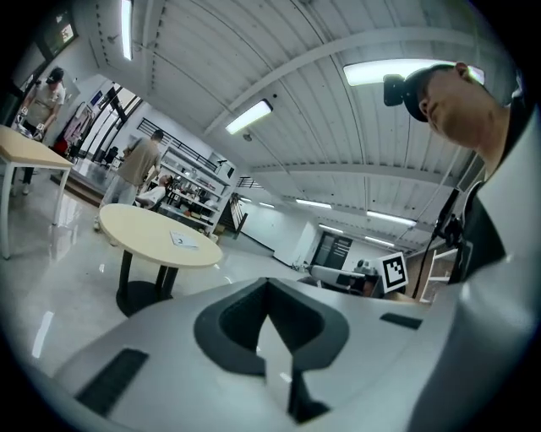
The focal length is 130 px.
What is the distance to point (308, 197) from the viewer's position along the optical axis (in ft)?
14.71

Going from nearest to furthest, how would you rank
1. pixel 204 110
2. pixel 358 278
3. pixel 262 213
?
pixel 358 278 < pixel 204 110 < pixel 262 213

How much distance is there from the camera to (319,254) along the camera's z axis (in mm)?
6036

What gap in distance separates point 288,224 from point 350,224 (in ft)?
8.63

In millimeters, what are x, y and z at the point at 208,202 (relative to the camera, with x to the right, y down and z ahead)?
(-1540, -323, 3064)

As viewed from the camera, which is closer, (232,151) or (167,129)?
(232,151)

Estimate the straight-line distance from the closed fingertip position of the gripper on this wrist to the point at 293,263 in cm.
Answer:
555.7

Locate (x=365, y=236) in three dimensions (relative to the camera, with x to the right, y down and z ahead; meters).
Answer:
(3.849, 0.845, 4.322)

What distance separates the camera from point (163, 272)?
917 millimetres

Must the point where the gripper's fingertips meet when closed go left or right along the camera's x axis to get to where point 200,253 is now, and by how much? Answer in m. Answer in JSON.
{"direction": "left", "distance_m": 0.465}

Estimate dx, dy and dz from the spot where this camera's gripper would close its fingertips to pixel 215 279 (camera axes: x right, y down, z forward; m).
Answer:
(-0.877, 1.009, 1.773)

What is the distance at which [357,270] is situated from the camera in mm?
232

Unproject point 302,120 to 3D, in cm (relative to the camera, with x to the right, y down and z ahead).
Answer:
(51.7, -148.0, 166.7)

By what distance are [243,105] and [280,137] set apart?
88.2 cm

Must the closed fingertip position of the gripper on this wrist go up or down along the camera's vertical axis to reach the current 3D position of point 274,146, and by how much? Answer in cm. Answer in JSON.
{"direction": "up", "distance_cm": 158.0}

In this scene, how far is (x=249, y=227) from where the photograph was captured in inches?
251.26

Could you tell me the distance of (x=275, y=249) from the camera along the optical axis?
18.102 ft

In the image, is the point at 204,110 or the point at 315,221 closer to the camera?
the point at 204,110

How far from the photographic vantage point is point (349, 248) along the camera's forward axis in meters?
5.36

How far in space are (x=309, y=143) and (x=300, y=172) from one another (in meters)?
0.76

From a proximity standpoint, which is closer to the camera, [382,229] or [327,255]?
[382,229]

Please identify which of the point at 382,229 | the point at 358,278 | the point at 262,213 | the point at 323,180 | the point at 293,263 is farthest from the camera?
the point at 262,213

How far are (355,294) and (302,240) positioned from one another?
5.23m

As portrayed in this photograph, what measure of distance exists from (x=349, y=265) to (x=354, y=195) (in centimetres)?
400.3

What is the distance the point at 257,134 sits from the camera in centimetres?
243.0

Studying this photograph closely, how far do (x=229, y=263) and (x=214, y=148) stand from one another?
3180 mm

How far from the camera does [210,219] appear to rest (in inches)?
123.23
